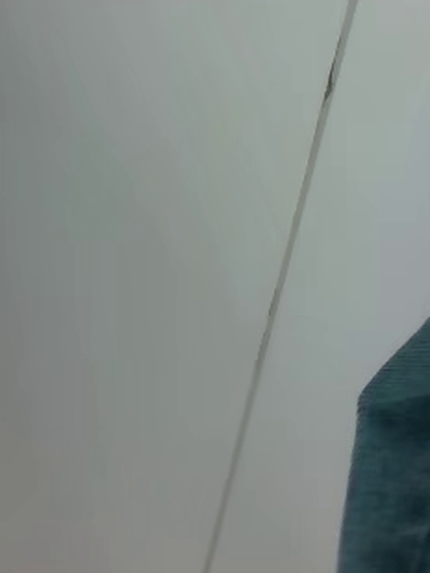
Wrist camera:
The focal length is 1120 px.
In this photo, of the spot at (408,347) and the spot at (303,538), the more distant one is the spot at (303,538).
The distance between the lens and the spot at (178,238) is 22.7 in.
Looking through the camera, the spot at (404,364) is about 15.8 in away.
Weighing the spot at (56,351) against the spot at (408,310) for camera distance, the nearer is the spot at (408,310).
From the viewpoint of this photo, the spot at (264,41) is 19.0 in away.
